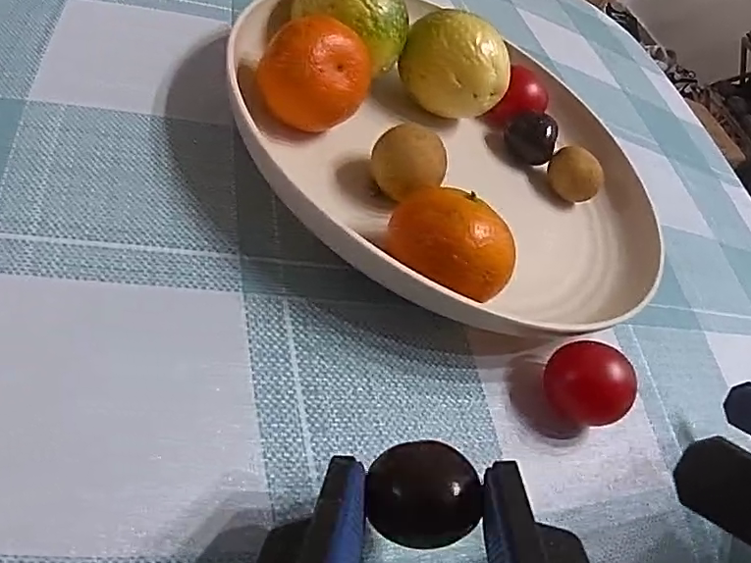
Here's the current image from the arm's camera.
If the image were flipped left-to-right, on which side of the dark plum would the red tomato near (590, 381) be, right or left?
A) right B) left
B

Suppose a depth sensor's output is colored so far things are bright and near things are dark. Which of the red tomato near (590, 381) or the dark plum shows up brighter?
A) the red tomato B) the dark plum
A

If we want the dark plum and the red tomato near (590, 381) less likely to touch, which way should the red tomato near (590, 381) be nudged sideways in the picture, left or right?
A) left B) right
B

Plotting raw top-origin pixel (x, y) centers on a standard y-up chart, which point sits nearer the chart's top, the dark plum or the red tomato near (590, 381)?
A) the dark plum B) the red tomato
A

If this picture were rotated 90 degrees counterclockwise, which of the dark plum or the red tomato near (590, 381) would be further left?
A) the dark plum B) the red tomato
B

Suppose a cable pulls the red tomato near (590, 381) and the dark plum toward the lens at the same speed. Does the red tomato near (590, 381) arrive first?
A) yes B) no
B

